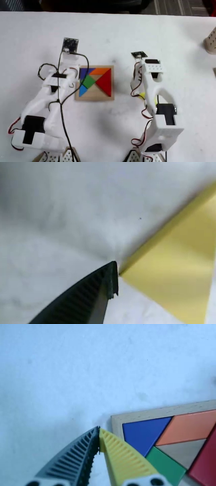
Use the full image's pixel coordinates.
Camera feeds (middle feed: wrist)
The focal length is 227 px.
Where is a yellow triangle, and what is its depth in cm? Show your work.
Location: (179, 267)
Opposite edges: (143, 243), (215, 256)
Apparent span = sqrt((215 - 143)^2 + (256 - 243)^2) = 73 px
True span ≈ 3.8 cm
Depth = focal length * true span / apparent span = 227 * 3.8 / 73 = 11.8 cm
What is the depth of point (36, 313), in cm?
15.0
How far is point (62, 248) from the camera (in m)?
0.121
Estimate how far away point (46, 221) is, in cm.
11.2
